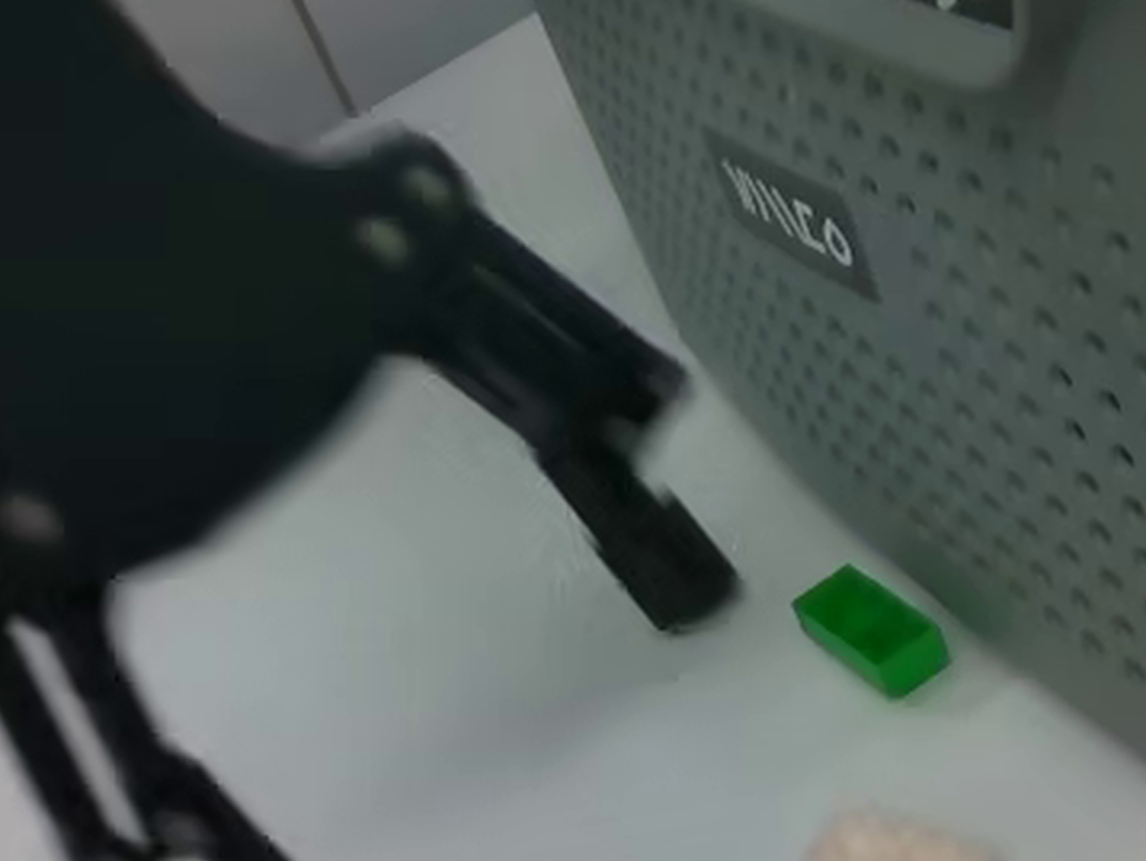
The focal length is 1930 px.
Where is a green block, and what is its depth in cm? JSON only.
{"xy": [849, 609], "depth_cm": 39.6}
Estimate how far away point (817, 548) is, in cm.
43.2
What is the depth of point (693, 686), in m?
0.41
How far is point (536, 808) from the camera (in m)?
0.41
